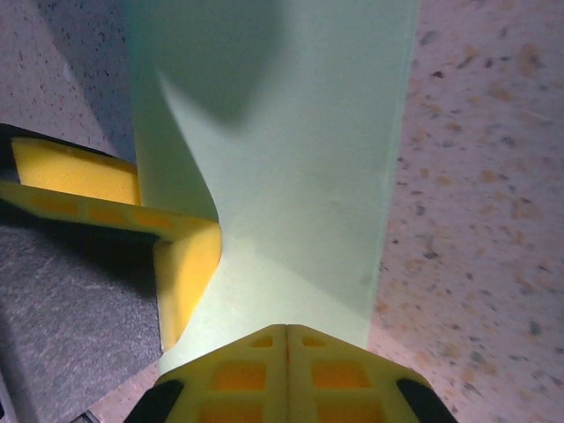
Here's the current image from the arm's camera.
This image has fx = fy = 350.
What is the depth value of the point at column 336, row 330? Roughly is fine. 111 mm
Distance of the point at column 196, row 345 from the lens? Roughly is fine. 162 mm
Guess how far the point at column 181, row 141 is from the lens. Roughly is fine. 136 mm
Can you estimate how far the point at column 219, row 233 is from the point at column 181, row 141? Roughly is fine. 41 mm
